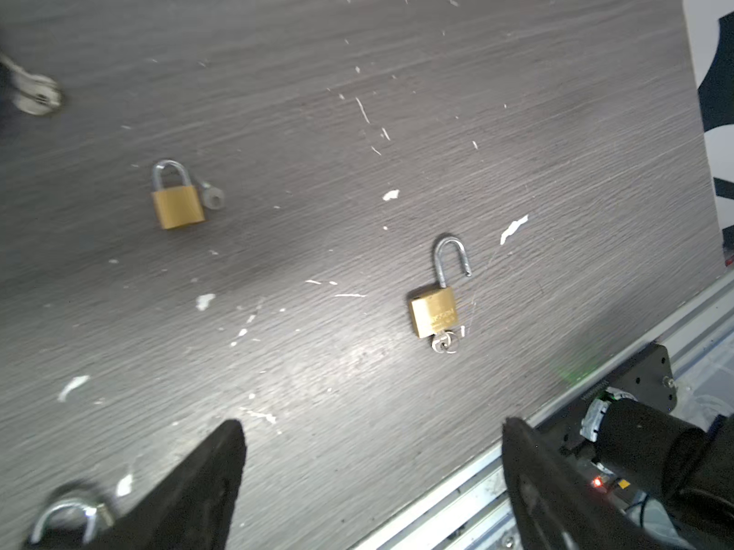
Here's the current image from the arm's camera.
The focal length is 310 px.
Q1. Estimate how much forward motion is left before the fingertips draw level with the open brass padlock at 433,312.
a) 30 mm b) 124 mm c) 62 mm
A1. b)

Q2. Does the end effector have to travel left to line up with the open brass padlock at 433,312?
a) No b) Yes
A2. a)

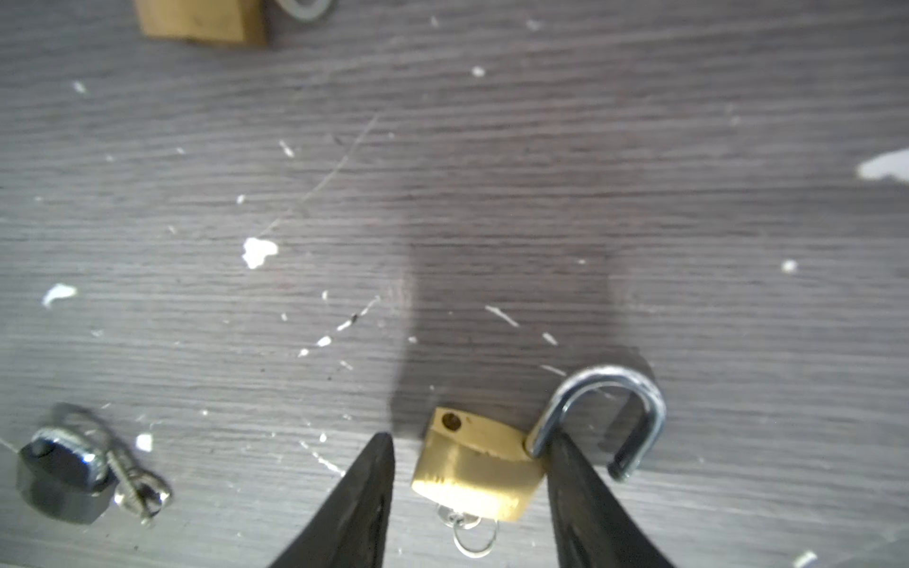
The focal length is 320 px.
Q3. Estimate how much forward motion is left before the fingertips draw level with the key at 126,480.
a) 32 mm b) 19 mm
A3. b)

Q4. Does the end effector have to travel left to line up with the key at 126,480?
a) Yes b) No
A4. a)

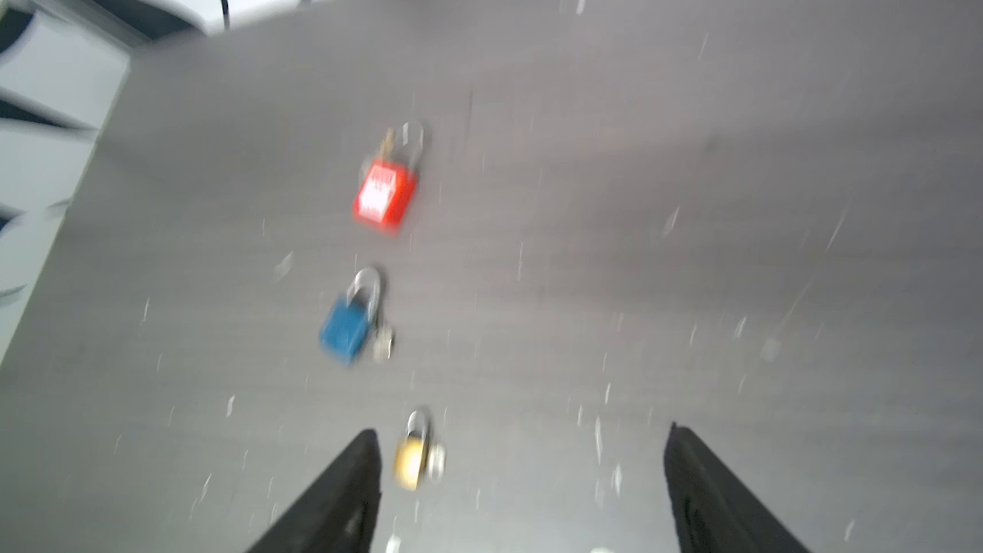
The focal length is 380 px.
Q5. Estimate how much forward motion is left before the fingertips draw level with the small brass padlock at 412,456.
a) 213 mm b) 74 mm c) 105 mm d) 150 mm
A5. c)

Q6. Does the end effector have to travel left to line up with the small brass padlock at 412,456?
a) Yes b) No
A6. a)

